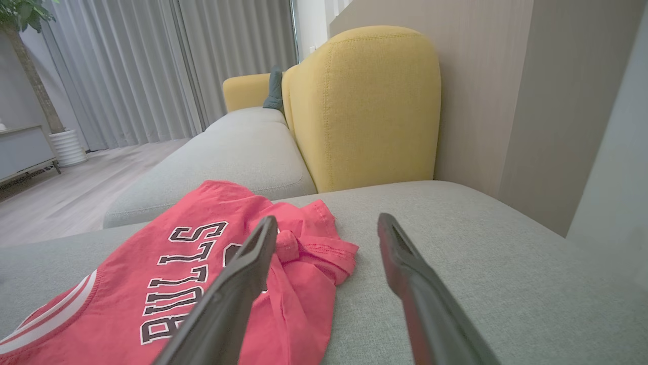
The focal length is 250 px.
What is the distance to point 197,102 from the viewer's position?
11.201ft

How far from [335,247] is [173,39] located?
3981mm

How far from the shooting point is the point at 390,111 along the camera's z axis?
0.563 metres

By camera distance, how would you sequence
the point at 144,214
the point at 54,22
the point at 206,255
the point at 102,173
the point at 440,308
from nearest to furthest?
the point at 440,308
the point at 206,255
the point at 144,214
the point at 102,173
the point at 54,22

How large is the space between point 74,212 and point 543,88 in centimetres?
226.0

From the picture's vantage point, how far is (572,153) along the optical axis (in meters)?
0.503

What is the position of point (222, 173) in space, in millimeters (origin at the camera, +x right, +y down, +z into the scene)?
(-291, -84, 713)

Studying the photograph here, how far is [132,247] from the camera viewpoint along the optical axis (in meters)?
0.295

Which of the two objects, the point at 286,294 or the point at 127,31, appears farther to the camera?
the point at 127,31

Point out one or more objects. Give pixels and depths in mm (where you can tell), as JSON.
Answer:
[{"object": "yellow upholstered backrest", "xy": [364, 102], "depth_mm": 548}, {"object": "low grey cabinet", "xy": [25, 149]}, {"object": "white ribbed pot", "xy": [68, 147], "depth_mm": 2670}]

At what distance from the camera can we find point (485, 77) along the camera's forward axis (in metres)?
0.487

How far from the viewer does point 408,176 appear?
2.112ft

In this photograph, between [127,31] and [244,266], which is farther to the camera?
[127,31]

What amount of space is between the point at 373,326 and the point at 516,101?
0.467 metres

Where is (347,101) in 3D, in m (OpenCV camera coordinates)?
(0.050, -0.220, 0.543)

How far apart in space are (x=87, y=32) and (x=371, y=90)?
4216 millimetres

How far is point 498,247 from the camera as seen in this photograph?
304mm

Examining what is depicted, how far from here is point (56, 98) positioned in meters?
2.902
